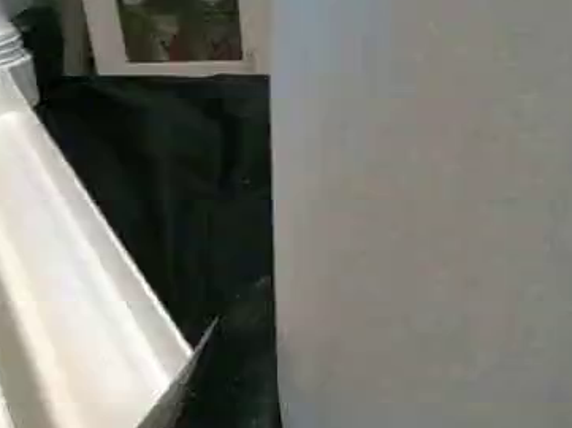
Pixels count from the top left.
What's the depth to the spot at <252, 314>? 8cm
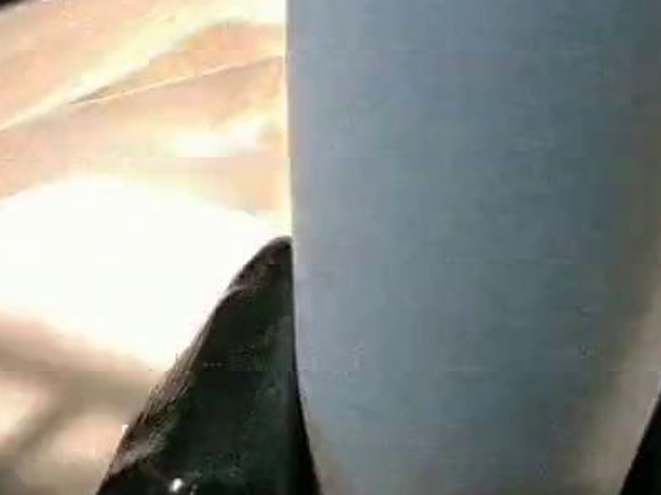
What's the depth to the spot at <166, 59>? 40cm
